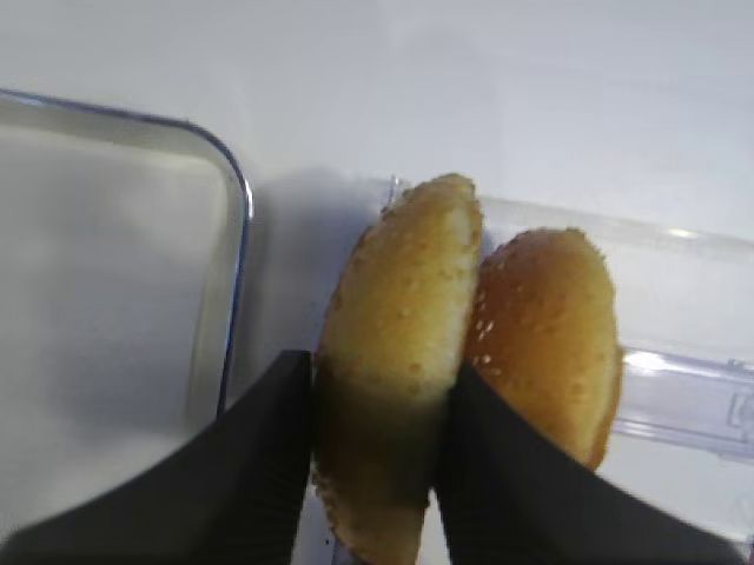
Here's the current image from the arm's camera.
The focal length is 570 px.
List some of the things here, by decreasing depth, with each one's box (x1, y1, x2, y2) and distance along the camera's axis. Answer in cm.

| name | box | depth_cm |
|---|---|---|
| white tray | [0, 91, 251, 536] | 23.6 |
| clear plastic container | [481, 198, 754, 458] | 23.2 |

